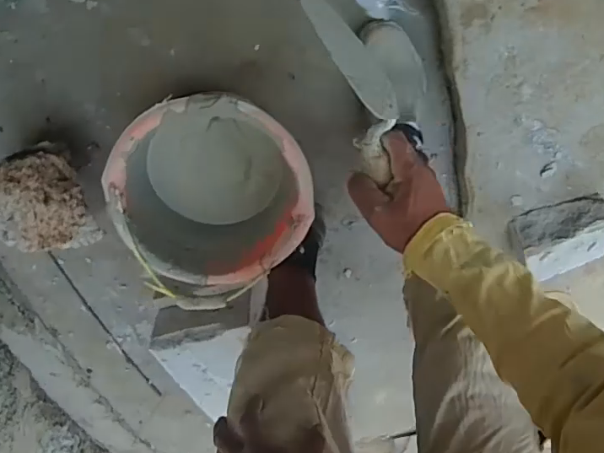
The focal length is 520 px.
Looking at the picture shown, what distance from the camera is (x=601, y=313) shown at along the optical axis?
1.12 m

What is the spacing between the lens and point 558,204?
0.91 meters

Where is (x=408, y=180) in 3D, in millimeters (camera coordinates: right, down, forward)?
(99, -41, 473)

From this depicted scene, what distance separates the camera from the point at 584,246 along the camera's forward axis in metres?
0.85

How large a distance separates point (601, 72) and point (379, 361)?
0.80 m

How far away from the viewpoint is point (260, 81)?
80.6cm

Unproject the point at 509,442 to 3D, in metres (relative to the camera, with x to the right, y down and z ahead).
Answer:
(0.209, 0.234, 0.479)

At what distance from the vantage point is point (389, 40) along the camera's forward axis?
2.414ft

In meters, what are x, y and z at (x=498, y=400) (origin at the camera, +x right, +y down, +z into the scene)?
(0.206, 0.195, 0.512)

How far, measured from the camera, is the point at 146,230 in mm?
774

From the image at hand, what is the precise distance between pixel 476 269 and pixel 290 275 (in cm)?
41.6

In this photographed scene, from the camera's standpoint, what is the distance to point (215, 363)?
35.13 inches

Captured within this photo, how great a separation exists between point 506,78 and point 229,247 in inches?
20.00

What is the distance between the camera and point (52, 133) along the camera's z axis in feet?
2.73

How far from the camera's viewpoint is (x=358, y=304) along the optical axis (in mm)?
1087
